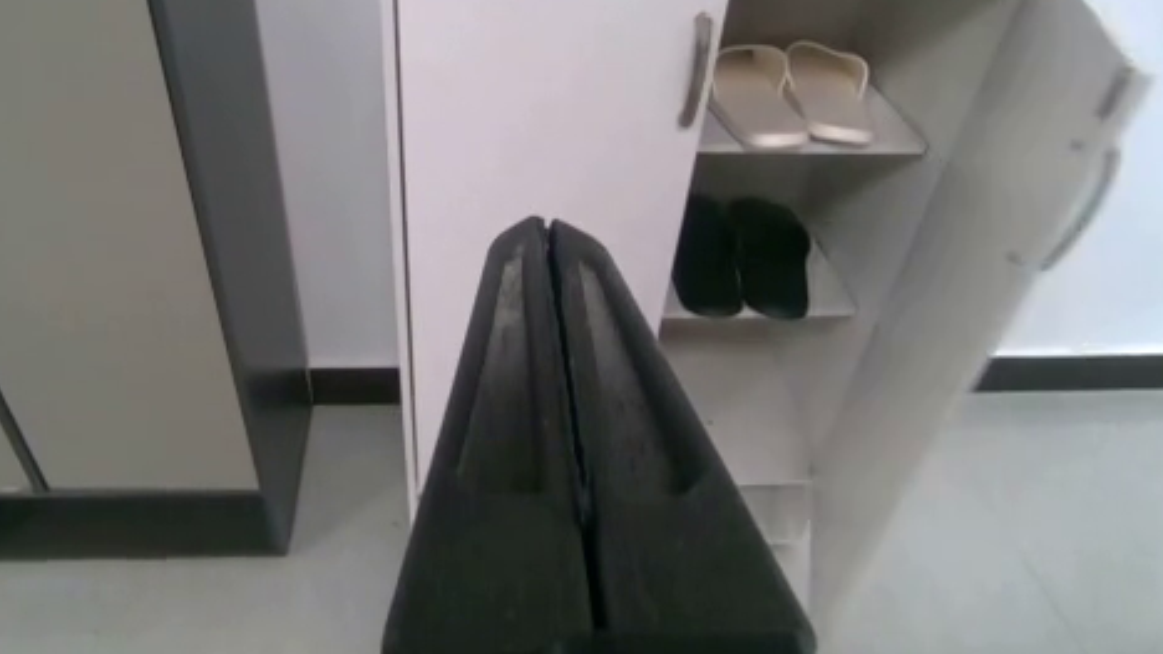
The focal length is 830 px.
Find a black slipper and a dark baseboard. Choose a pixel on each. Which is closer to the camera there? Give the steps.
Black slipper: at (774, 237), depth ≈ 90.1 cm
Dark baseboard: at (1067, 371), depth ≈ 122.8 cm
Compare the depths: 90.1 < 122.8
Closer to the camera: black slipper
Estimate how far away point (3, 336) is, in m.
0.764
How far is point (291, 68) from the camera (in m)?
0.886
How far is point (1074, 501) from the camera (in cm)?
108.1
